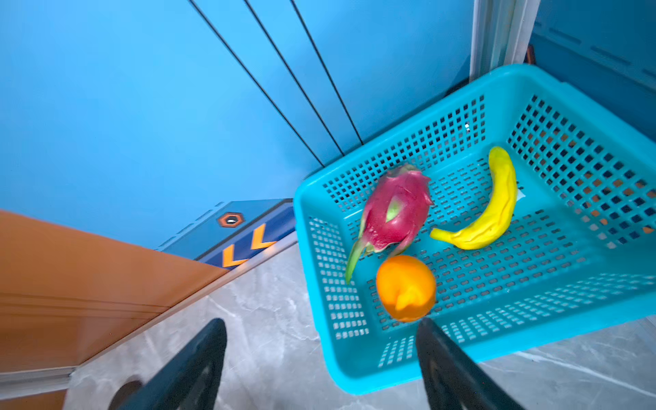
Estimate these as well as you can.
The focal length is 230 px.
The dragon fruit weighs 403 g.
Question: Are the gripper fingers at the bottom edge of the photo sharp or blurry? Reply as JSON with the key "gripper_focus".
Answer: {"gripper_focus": "blurry"}

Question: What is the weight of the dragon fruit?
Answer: 403 g

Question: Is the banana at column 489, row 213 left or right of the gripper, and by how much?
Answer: Best guess: 22.3cm right.

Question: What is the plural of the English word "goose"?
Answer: The plural of "goose" is "geese".

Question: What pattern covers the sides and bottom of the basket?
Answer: They are covered in a grid of many small holes.

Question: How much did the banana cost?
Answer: The photo can't show that.

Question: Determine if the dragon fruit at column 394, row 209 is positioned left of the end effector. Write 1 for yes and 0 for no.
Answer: 0

